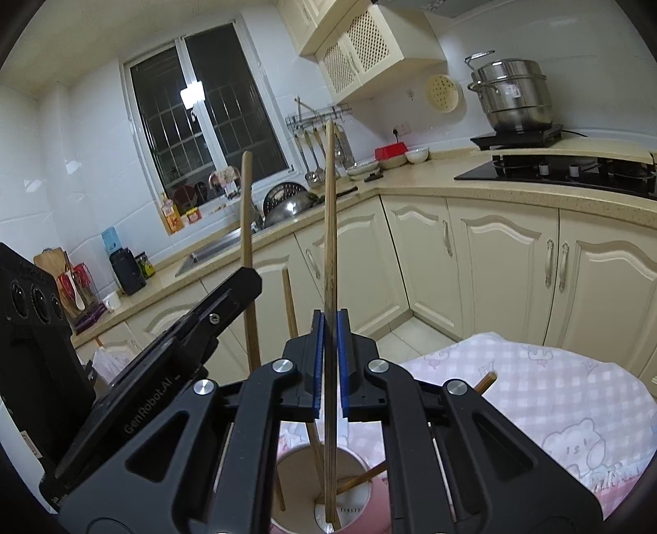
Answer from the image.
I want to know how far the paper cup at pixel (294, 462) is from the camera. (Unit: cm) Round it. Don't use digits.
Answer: Fourteen centimetres
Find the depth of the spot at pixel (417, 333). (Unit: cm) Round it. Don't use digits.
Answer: One hundred twenty-seven centimetres
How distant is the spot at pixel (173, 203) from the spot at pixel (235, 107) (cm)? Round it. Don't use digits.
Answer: Seventy-four centimetres
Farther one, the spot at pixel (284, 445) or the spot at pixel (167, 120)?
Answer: The spot at pixel (167, 120)
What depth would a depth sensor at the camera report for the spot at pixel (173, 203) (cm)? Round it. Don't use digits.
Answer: One hundred thirty-six centimetres
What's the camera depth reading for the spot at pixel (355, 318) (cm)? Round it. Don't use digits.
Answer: One hundred twenty-three centimetres
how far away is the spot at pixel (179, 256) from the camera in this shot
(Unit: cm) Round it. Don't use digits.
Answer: One hundred thirty-four centimetres
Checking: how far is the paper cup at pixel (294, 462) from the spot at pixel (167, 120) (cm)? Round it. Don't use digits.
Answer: One hundred eighty centimetres
